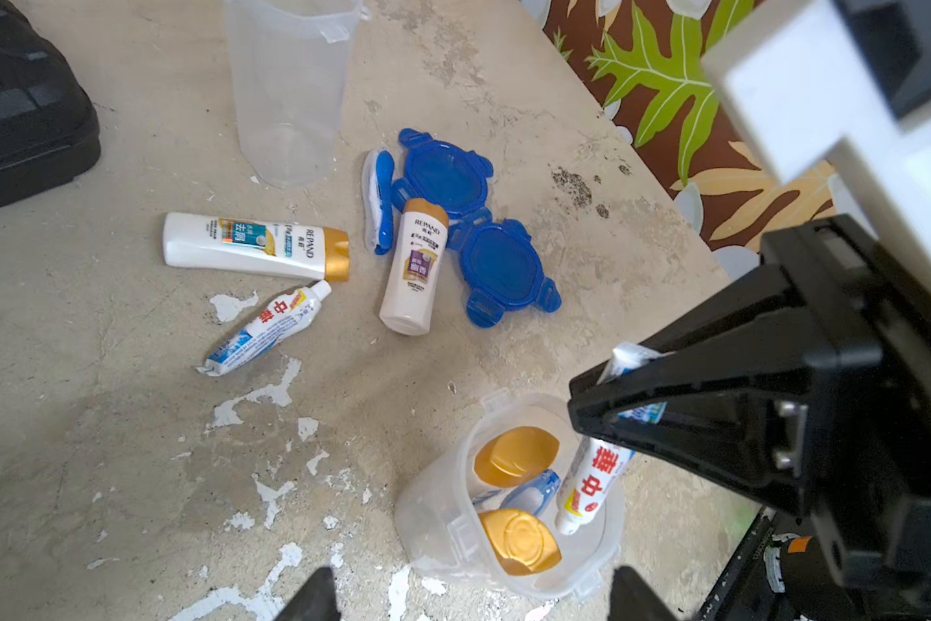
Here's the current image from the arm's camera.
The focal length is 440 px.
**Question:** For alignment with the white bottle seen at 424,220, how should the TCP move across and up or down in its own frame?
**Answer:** left 43mm and up 10mm

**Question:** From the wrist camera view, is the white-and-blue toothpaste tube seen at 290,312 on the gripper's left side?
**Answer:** yes

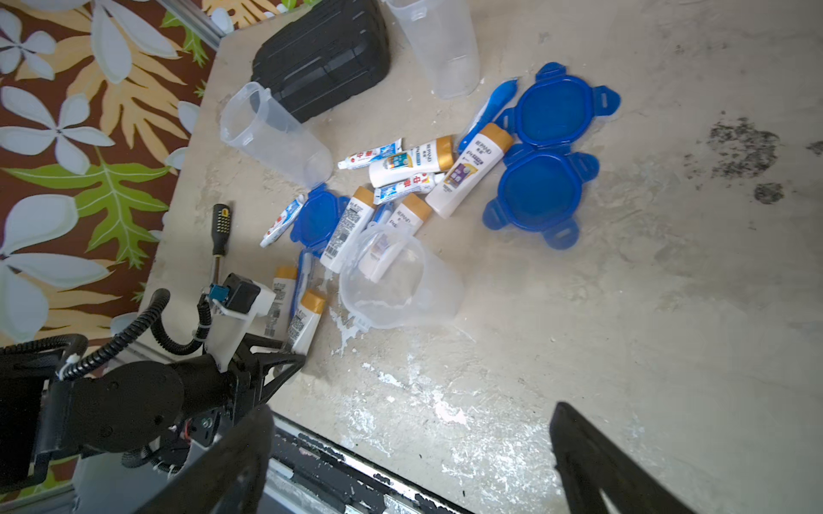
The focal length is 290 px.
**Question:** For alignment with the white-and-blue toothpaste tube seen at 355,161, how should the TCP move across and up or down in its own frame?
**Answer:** left 84mm and up 12mm

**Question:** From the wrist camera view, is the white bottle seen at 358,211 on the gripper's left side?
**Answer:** yes

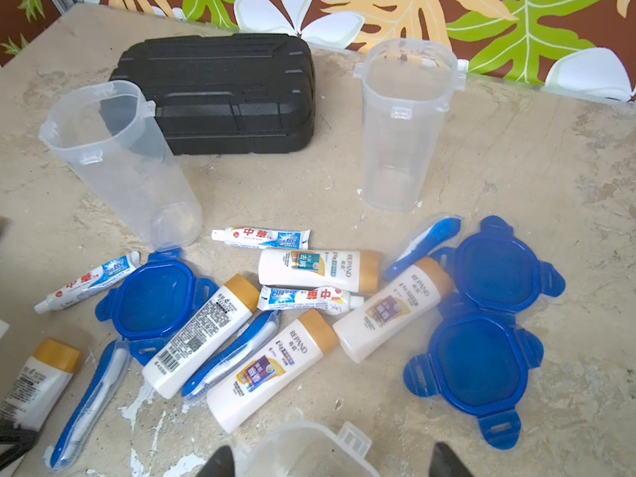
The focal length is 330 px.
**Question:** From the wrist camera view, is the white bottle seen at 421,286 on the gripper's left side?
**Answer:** no

